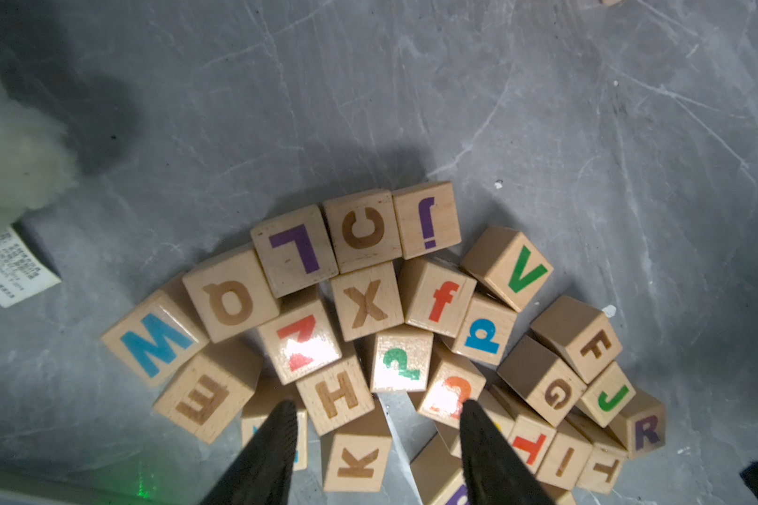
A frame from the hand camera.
Could a parallel gripper set to 0.5 inches close around the wooden block at column 293, row 246?
=> no
For the log: distance between the word at column 161, row 332 and the wooden block at column 293, row 246? Measure in inches.
=> My estimate is 2.4 inches.
